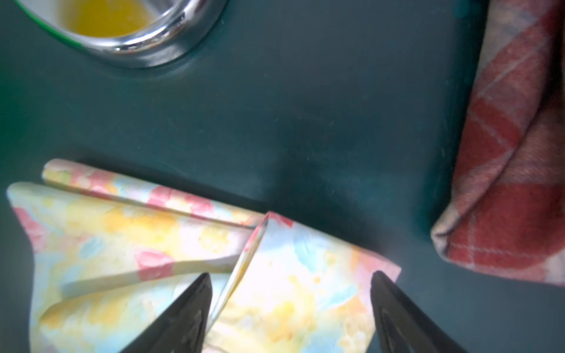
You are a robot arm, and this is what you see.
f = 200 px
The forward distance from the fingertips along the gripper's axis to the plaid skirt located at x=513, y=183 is 35 mm.
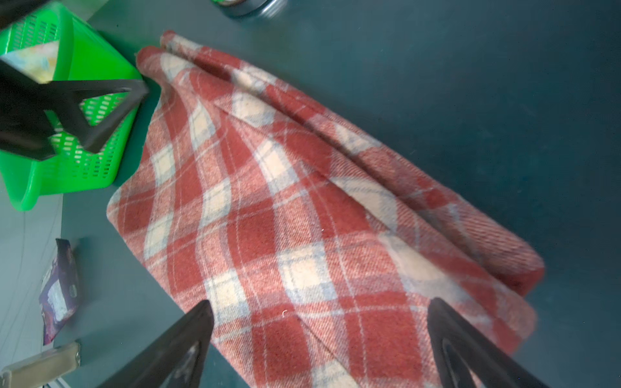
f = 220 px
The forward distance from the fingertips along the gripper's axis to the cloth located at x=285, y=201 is 99 mm.
